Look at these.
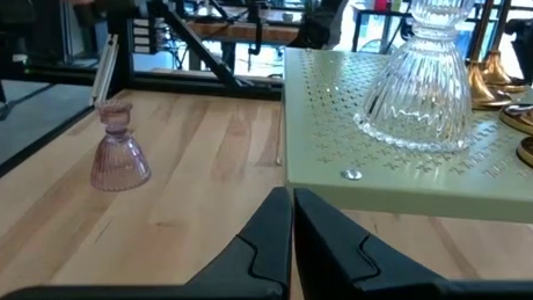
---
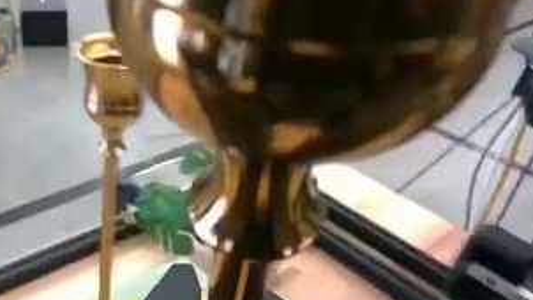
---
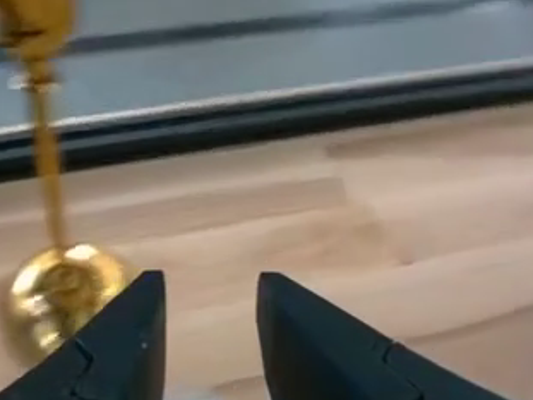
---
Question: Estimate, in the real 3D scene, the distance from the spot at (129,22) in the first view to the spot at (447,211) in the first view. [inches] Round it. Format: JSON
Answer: {"value_in": 28}

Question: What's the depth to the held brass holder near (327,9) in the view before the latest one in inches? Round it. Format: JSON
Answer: {"value_in": 2}

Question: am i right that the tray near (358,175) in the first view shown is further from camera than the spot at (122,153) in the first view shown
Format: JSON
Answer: {"value": false}

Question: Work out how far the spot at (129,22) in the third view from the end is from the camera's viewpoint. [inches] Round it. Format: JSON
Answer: {"value_in": 29}

